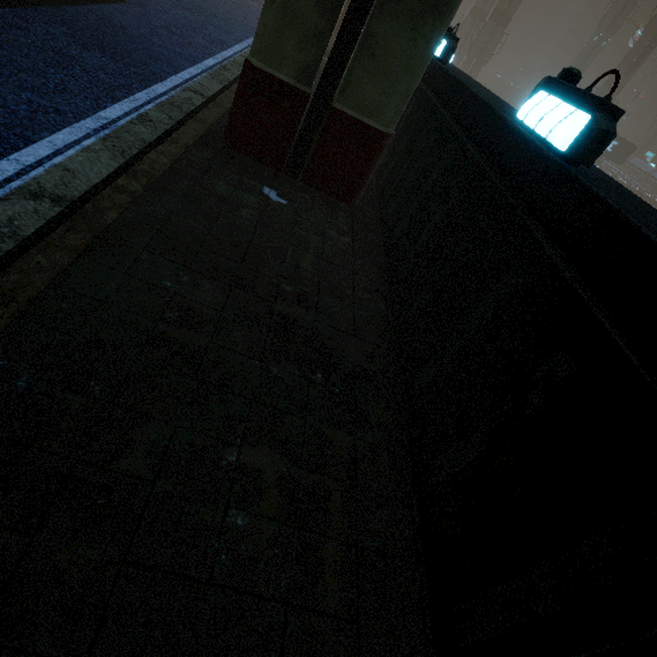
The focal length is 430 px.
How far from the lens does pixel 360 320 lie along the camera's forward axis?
449 centimetres

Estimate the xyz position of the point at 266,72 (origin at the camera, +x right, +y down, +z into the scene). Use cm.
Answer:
(-84, -333, 579)

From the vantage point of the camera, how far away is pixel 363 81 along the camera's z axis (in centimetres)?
587

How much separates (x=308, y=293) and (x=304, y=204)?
2.16 m

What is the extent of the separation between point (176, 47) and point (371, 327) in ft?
27.7

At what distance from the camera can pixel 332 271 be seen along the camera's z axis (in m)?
5.00

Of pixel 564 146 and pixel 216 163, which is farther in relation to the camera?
pixel 216 163

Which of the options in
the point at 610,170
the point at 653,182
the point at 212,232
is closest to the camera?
the point at 212,232

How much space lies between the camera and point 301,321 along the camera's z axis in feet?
13.1

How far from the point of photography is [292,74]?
5.83 m

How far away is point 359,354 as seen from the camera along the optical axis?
4.03 meters

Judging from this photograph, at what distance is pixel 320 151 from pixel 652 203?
194 feet

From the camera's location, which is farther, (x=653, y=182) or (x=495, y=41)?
(x=653, y=182)

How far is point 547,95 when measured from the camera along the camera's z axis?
396 centimetres

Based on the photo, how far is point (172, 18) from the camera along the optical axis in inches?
444

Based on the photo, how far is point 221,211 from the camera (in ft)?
16.0

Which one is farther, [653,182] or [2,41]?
[653,182]

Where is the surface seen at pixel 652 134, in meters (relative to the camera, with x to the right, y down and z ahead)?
(45.58, -27.50, 67.50)

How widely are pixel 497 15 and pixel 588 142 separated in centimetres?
5983

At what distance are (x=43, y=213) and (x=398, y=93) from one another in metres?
4.59

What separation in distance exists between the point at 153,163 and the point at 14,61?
2.48m

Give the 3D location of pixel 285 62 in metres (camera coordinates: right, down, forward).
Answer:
(-0.59, -3.41, 5.75)

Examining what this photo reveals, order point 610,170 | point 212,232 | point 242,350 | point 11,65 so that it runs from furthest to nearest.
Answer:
1. point 610,170
2. point 11,65
3. point 212,232
4. point 242,350
